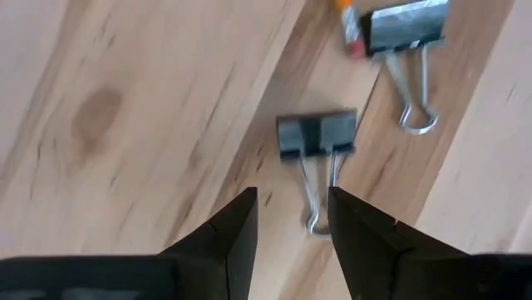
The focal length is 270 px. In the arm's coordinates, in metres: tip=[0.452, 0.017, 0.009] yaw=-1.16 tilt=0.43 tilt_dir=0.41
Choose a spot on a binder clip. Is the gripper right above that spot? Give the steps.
Binder clip: pixel (317, 134)
Where the gripper would land: (294, 194)
Error right in the picture ≈ 0.009 m
Error up in the picture ≈ 0.026 m
Picture right, in the arm's axes = (cos(yaw), sin(yaw)) = (cos(-1.16), sin(-1.16)) = (0.399, -0.917)
Picture up, in the arm's axes = (-sin(yaw), cos(yaw)) = (0.917, 0.399)
Move = error right × picture right + error up × picture up = 0.009 × (0.399, -0.917) + 0.026 × (0.917, 0.399) = (0.027, 0.002) m
New position = tip + move = (0.452, 0.017) + (0.027, 0.002) = (0.479, 0.019) m
Distance to move = √(0.027² + 0.002²) = 0.027 m
Lined up (within 0.02 m)? 0.027 ≥ 0.02, so no
